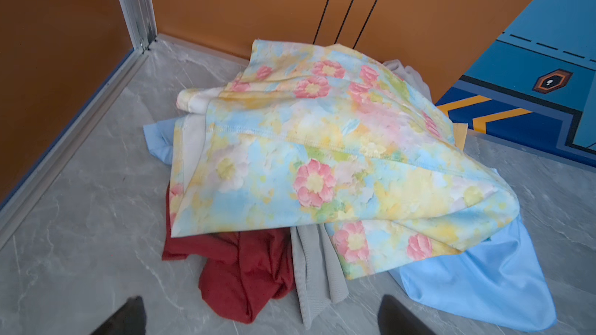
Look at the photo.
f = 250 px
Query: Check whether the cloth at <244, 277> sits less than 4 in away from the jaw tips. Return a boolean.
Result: false
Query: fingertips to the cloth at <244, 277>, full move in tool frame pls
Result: 0.7 in to the left, 5.0 in down, 4.9 in forward
